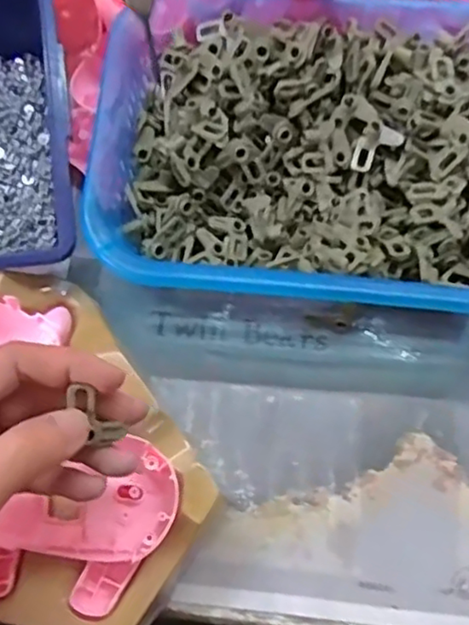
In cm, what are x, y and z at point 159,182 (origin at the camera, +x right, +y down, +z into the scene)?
(-4.3, -7.1, 37.0)

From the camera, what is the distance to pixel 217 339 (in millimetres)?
384

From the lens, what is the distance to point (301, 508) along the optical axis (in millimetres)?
347

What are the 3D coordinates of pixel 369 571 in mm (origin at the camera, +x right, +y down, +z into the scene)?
(72, 140, 335)

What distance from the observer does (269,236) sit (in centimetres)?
36.5

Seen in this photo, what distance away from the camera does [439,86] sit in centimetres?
37.0

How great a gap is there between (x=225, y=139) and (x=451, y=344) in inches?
6.95

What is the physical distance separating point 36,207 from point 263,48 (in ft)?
0.506

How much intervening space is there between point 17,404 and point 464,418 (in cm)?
25.4

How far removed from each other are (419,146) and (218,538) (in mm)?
245

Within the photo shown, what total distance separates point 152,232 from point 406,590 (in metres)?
0.238

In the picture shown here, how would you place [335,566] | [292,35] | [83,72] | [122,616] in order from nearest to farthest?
1. [122,616]
2. [335,566]
3. [292,35]
4. [83,72]

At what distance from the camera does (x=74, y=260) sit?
15.52 inches

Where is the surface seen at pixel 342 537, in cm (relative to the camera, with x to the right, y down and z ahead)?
(5.8, 12.4, 34.2)

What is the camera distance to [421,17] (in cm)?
40.4

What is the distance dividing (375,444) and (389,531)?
0.048 m

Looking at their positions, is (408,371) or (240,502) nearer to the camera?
(240,502)

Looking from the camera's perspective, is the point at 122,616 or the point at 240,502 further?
the point at 240,502

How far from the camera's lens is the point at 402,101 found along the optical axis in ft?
1.227

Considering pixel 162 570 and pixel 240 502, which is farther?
pixel 240 502

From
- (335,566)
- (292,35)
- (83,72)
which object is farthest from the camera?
(83,72)

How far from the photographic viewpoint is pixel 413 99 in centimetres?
37.2

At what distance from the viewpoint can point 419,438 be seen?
0.361 meters
